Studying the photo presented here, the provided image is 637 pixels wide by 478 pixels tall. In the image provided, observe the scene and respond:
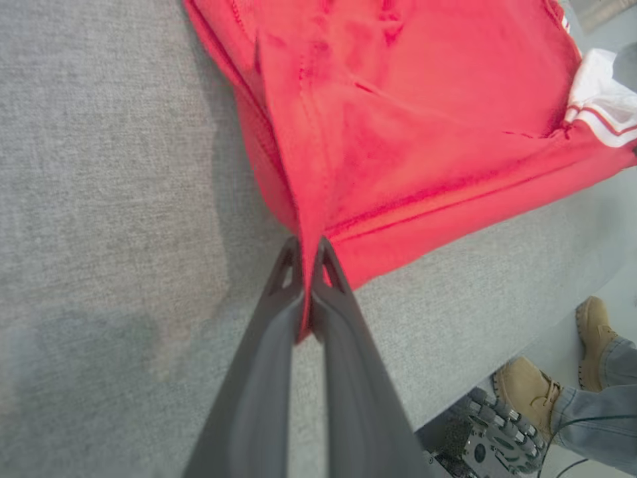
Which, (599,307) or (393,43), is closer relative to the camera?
(393,43)

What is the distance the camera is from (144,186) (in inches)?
4.61

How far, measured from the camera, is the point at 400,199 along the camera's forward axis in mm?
176

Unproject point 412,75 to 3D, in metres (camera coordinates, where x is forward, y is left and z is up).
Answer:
(0.206, -0.060, 0.105)

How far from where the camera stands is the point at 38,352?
0.318ft

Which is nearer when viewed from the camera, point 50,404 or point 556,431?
point 50,404

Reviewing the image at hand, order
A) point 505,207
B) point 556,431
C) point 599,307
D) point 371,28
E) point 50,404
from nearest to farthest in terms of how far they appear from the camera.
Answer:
1. point 50,404
2. point 371,28
3. point 505,207
4. point 556,431
5. point 599,307

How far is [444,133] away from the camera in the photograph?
189mm

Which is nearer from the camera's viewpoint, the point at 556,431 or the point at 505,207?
the point at 505,207

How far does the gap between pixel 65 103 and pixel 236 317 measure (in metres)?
0.102

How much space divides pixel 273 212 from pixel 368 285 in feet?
0.215

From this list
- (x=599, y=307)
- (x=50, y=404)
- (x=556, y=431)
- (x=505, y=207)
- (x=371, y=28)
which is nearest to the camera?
(x=50, y=404)

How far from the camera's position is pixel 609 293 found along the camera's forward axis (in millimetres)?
1159

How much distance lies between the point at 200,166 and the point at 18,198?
62mm

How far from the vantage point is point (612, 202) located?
15.03 inches

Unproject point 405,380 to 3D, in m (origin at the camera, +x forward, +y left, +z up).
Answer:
(0.185, -0.049, -0.079)

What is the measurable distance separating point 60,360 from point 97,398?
18 millimetres

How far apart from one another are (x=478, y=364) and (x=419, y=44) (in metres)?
0.222

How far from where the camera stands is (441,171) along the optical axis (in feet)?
0.608

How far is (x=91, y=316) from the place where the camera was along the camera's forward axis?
0.106 meters

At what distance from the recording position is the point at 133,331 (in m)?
0.112

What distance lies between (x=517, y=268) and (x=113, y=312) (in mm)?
263

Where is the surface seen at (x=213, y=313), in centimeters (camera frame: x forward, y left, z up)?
(12.7, 4.2, -3.0)
